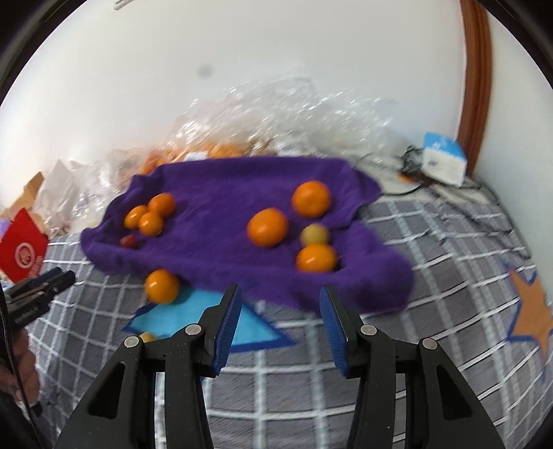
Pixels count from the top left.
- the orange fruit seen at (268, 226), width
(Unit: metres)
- From the image, the width of the orange fruit seen at (268, 226) is estimated at 0.042 m.
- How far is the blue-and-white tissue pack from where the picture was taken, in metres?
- The camera depth at the blue-and-white tissue pack is 0.282 m.
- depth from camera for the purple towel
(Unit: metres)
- The camera sees the purple towel at a depth of 0.232 m.
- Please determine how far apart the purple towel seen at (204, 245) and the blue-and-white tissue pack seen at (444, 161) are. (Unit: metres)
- The blue-and-white tissue pack seen at (444, 161) lies at a distance from the purple towel seen at (204, 245) of about 0.410 m.
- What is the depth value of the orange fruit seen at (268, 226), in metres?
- The orange fruit seen at (268, 226) has a depth from the camera of 0.208 m.
